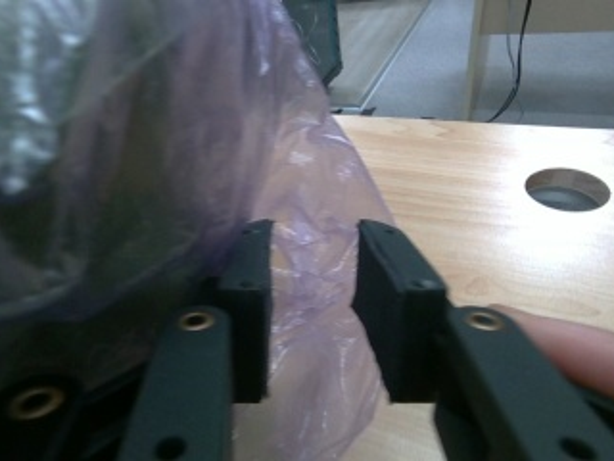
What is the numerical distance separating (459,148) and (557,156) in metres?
0.069

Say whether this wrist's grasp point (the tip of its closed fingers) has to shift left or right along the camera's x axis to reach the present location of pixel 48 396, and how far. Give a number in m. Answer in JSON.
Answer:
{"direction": "left", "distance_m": 0.039}

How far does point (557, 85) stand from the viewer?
5.418 feet

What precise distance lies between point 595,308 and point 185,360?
0.237 meters

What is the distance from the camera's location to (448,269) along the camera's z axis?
26.0cm

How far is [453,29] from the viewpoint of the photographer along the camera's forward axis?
7.388 ft

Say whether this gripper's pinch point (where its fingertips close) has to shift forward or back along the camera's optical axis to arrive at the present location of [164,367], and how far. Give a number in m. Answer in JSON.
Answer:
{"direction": "back", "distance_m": 0.055}

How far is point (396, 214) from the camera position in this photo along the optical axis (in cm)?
30.4

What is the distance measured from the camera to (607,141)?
32.9 centimetres

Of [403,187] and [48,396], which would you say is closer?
[48,396]

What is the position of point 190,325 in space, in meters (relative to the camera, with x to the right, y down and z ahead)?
(-0.020, 0.016, 0.070)

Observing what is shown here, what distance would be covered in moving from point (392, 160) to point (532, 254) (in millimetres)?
137

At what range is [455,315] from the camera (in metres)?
0.073

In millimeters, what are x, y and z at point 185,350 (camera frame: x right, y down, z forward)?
(-18, 18, 61)

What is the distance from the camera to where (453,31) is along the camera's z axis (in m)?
2.236

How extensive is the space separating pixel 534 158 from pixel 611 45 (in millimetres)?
1992

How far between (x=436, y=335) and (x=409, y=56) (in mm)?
2241

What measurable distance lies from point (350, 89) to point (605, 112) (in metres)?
0.964

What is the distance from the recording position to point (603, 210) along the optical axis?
0.276 meters

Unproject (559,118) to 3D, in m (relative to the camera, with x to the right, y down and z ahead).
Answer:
(0.869, -0.388, 1.490)

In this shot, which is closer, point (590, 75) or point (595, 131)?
point (595, 131)

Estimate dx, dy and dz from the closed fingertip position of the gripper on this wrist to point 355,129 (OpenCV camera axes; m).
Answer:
(0.044, -0.105, 0.289)

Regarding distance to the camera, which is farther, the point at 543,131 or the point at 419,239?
the point at 543,131

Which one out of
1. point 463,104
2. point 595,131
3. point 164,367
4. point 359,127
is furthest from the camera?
point 463,104

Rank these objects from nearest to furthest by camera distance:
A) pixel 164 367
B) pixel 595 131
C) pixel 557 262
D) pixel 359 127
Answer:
pixel 164 367 → pixel 557 262 → pixel 595 131 → pixel 359 127

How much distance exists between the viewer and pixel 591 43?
1863mm

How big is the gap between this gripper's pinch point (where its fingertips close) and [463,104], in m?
1.729
